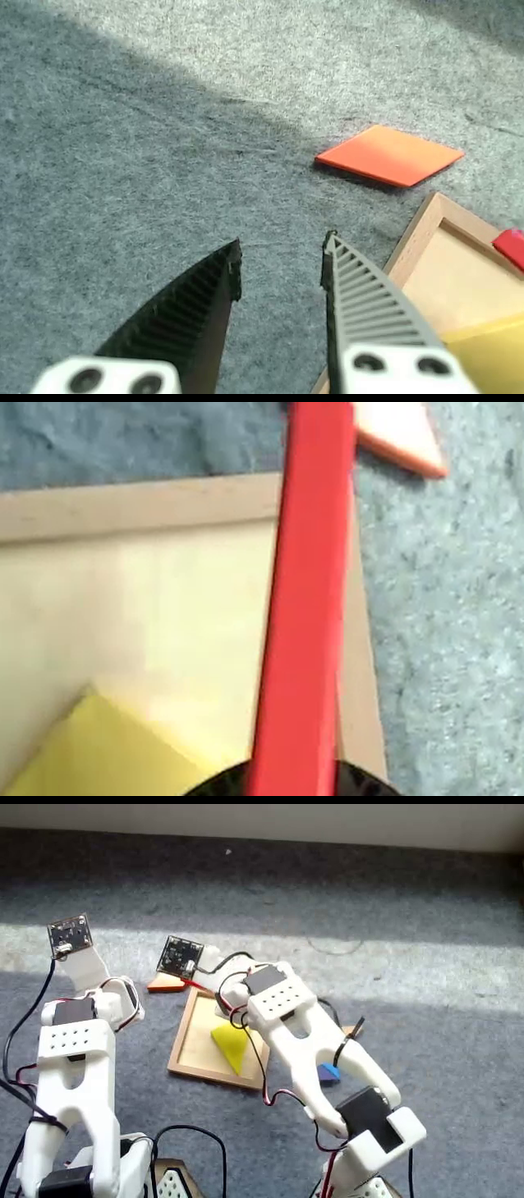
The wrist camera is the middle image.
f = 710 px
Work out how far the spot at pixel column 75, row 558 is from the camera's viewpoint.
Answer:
It's about 15.4 cm away.
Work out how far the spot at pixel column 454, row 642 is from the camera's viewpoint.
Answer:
It's about 17.6 cm away.
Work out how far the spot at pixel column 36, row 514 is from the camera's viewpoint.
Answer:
It's about 15.1 cm away.
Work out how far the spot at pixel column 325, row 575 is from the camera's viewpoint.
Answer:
It's about 8.3 cm away.
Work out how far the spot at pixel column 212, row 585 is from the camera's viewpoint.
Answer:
It's about 16.0 cm away.
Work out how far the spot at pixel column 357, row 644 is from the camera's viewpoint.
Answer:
It's about 16.6 cm away.
